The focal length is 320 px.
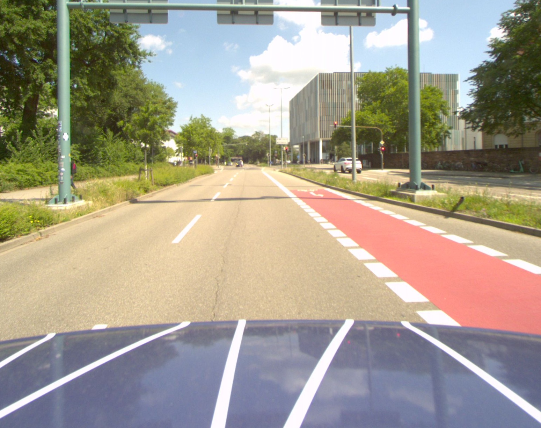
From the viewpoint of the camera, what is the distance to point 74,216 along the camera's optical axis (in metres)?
8.14

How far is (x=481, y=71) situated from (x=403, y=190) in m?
25.0

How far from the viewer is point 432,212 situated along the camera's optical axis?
8675 millimetres

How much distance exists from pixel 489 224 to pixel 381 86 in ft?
161

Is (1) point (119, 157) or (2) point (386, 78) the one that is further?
(2) point (386, 78)

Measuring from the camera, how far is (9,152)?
1730cm

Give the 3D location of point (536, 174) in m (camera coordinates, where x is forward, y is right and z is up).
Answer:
(27.28, 21.05, 3.35)

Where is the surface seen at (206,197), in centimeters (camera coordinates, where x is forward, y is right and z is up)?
(1400, -291, 76)

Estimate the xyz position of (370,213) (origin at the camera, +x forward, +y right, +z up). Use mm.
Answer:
(9221, 2709, 65)

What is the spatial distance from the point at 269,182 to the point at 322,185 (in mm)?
5388

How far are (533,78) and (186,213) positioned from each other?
26850mm

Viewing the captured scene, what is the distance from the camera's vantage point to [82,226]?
810 cm

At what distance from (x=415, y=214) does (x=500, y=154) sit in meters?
29.5

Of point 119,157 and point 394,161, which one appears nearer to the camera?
point 119,157

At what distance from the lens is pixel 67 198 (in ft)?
29.0

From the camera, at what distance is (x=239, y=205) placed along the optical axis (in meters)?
11.4

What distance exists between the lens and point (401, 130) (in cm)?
5449

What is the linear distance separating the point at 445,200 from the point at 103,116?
98.7 feet

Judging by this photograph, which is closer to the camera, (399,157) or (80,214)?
(80,214)

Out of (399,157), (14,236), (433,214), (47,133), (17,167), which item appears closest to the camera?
(14,236)

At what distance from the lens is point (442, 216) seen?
8.15 m

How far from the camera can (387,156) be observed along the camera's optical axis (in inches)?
1955

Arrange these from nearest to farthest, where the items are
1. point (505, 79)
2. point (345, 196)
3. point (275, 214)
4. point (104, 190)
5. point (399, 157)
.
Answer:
point (275, 214) → point (104, 190) → point (345, 196) → point (505, 79) → point (399, 157)
